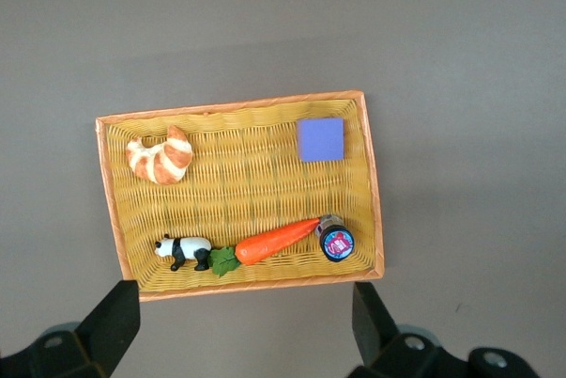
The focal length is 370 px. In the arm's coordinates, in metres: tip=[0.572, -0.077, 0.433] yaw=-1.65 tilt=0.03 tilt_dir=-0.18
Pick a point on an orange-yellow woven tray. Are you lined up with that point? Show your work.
Orange-yellow woven tray: pixel (248, 181)
Where the gripper would land: (262, 188)
Error right in the image ≈ -0.022 m
Error up in the image ≈ 0.013 m
Image right, in the arm's axes = (cos(yaw), sin(yaw)) = (cos(-1.65), sin(-1.65)) = (-0.079, -0.997)
Image up, in the arm's axes = (-sin(yaw), cos(yaw)) = (0.997, -0.079)
Move = error right × image right + error up × image up = -0.022 × (-0.079, -0.997) + 0.013 × (0.997, -0.079) = (0.015, 0.021) m
Goal = tip + move = (0.572, -0.077) + (0.015, 0.021) = (0.587, -0.056) m
Length of the move = √(0.015² + 0.021²) = 0.026 m
Lined up (within 0.02 m)? 0.026 ≥ 0.02, so no
